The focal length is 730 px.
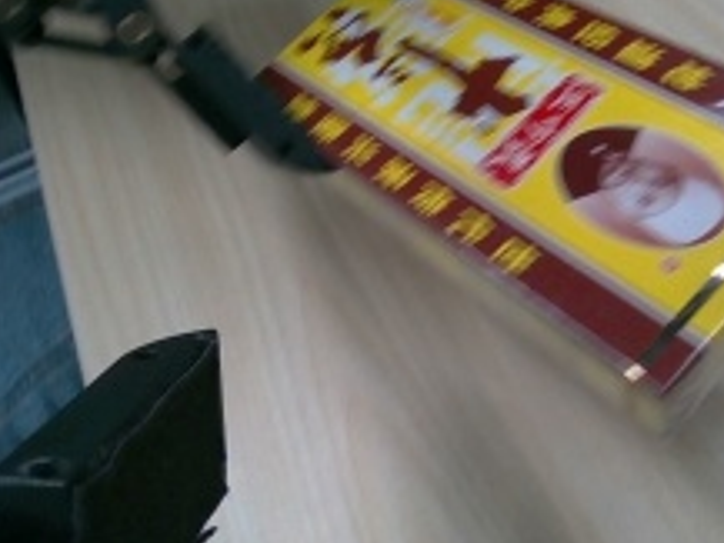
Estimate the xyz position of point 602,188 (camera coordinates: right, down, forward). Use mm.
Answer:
(43, -15, 127)

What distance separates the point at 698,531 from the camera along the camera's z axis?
15.1 cm

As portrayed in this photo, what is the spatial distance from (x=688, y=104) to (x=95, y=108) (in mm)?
215

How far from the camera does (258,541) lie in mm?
177

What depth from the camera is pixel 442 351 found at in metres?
0.19

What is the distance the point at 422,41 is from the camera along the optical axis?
16.2 centimetres

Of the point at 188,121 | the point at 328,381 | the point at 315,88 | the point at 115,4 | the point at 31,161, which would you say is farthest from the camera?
the point at 31,161

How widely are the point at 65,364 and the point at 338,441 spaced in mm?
195

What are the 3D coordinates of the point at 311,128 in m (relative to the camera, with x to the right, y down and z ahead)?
(-0.010, -0.031, 0.162)

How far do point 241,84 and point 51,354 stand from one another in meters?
0.23

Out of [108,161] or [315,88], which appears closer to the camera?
[315,88]

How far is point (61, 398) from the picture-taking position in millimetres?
331

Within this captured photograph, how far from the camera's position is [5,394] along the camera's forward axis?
1.087 feet

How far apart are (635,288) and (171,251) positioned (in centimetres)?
15.5

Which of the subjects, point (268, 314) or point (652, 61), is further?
point (268, 314)

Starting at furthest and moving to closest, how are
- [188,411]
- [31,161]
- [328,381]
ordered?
[31,161] → [328,381] → [188,411]

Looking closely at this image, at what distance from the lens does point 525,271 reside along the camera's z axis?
12.5cm

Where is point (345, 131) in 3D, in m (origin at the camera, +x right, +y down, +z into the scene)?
(-0.003, -0.030, 0.157)

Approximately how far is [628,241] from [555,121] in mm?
30

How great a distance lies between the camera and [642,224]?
0.398ft

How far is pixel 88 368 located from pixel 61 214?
2.43 inches

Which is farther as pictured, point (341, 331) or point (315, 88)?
point (341, 331)

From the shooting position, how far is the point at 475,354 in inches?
7.36
